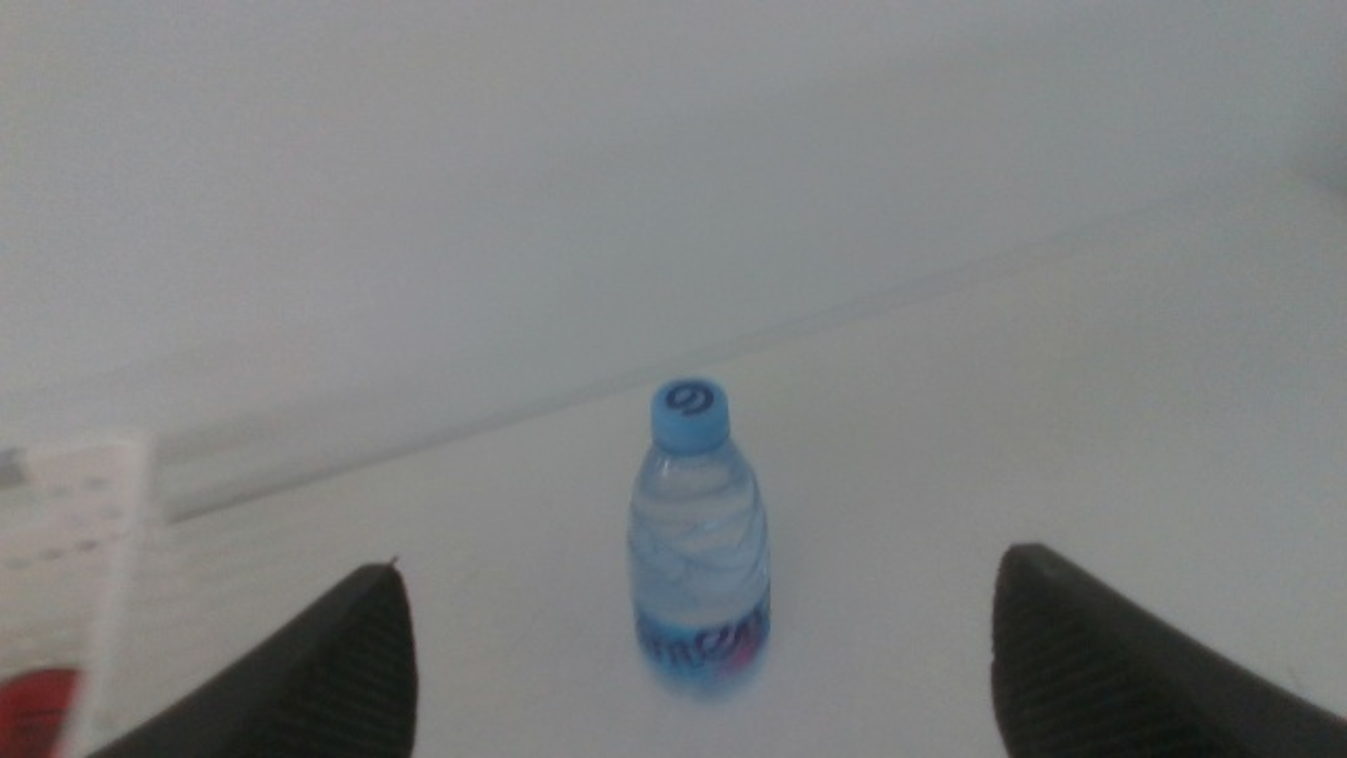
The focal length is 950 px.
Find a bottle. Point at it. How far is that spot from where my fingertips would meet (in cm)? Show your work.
Where the fingertips would meet: pixel (704, 627), depth ≈ 11.9 cm
Bottle: pixel (699, 559), depth ≈ 41.4 cm
Forward = object depth - fingertip depth = 41.4 - 11.9 = 29.5 cm
Right of the fingertips ≈ 0.8 cm
Down from the fingertips ≈ 4.7 cm
Distance = sqrt(forward^2 + right^2 + down^2) = sqrt(29.5^2 + 0.8^2 + 4.7^2) = 29.9 cm
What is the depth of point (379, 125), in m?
0.492
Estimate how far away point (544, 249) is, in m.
0.571
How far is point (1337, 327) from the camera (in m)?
0.630
